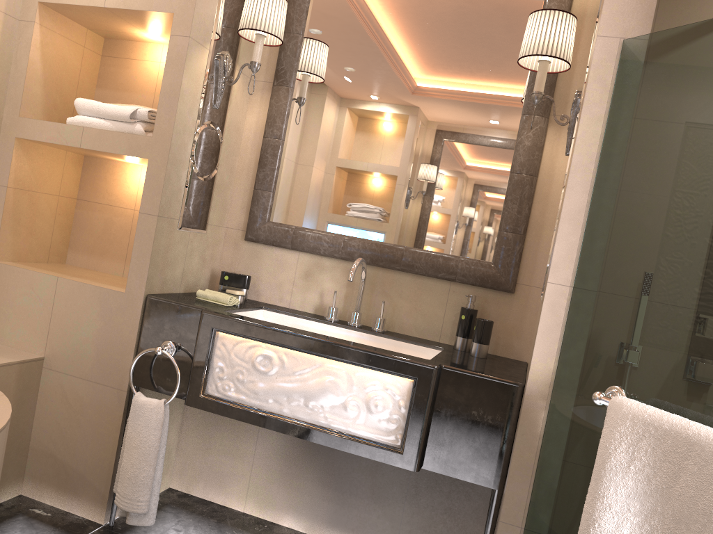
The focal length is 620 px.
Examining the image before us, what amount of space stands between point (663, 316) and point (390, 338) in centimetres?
219

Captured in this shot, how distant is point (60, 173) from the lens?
2.63m

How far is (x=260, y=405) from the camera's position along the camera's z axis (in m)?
2.04

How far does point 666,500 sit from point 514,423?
67cm

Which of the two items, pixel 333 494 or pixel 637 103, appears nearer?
pixel 333 494

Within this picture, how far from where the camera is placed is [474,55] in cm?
236

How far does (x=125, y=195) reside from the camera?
2.67 m

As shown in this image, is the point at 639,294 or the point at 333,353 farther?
the point at 639,294

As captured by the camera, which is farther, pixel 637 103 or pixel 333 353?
pixel 637 103

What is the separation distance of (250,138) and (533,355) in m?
1.60

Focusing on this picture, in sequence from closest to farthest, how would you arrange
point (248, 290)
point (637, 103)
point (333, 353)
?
point (333, 353), point (248, 290), point (637, 103)

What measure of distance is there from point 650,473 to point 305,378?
1.08 m

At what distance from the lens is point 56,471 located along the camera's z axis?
90.2 inches

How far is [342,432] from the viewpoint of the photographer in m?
1.95

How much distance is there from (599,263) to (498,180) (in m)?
1.57

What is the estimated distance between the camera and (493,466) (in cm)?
185

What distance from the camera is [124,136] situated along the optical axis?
2235 millimetres

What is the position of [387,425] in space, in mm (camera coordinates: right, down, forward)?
(96, 492, 1919)

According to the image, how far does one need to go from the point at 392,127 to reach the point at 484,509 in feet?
4.89

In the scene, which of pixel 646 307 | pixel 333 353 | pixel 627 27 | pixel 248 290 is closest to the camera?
pixel 627 27

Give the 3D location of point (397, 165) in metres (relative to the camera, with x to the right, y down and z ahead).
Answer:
(0.16, -0.40, 2.44)

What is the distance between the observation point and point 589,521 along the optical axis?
1278 mm

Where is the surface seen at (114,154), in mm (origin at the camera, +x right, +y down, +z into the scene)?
(-903, -420, 2304)
